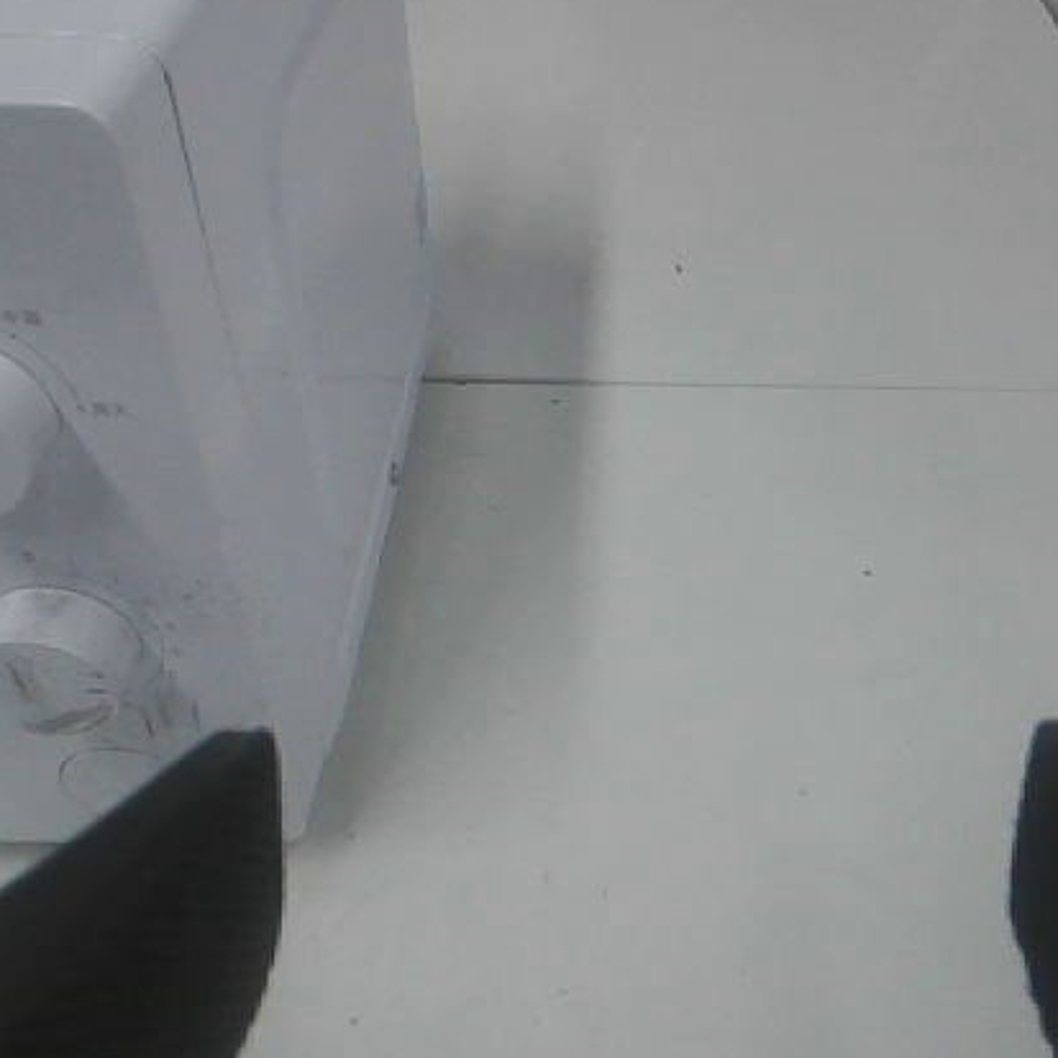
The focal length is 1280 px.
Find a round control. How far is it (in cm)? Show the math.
Location: (55, 657)
Edges: (8, 711), (102, 606)
Apparent size = sqrt((102 - 8)^2 + (711 - 606)^2) = 141 px
True size: about 3.5 cm
Distance from the camera = focal length * true size / apparent size = 1280 * 3.5 / 141 = 31.8 cm
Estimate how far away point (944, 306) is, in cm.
66.1
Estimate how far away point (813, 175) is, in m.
0.764
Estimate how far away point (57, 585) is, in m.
0.319
